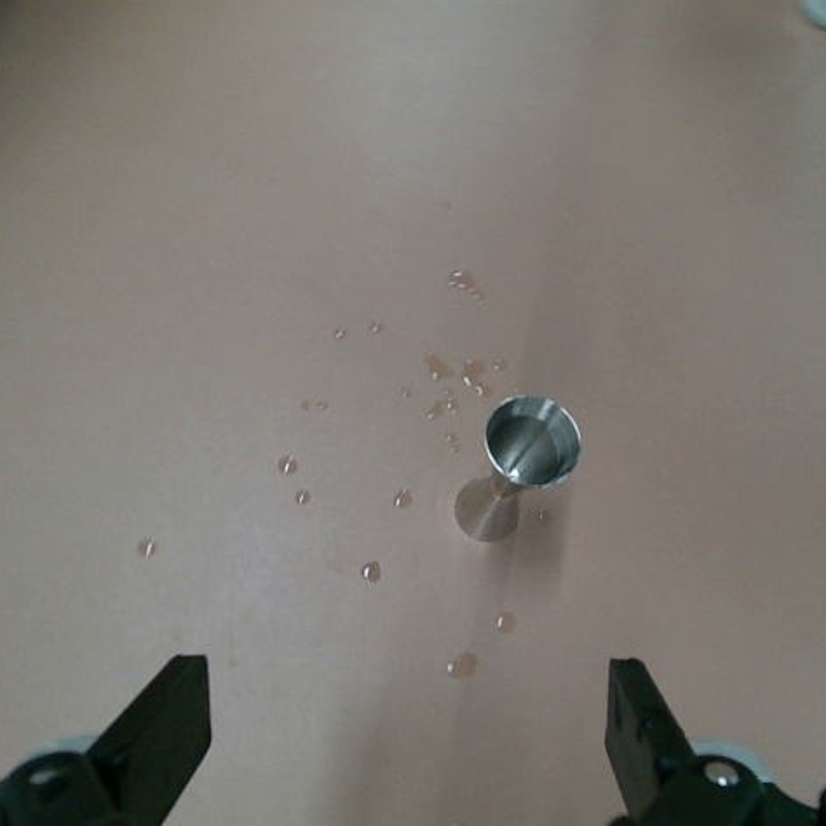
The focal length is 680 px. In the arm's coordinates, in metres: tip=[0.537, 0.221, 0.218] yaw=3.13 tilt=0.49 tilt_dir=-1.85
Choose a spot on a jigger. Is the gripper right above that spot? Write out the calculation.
Jigger: at (520, 459)
Going straight down, the gripper lands at: (382, 679)
Offset right in the image ≈ 0.064 m
Offset up in the image ≈ 0.103 m
Image right, in the arm's axes = (cos(yaw), sin(yaw)) = (cos(3.13), sin(3.13)) = (-1.000, 0.012)
Image up, in the arm's axes = (-sin(yaw), cos(yaw)) = (-0.012, -1.000)
Move = offset right * image right + offset up * image up = 0.064 * (-1.000, 0.012) + 0.103 * (-0.012, -1.000) = (-0.065, -0.102) m
New position = tip + move = (0.537, 0.221) + (-0.065, -0.102) = (0.472, 0.119) m
Length of the move = sqrt((-0.065)^2 + (-0.102)^2) = 0.121 m
Lined up (within 0.02 m)? 0.121 >= 0.02, so no
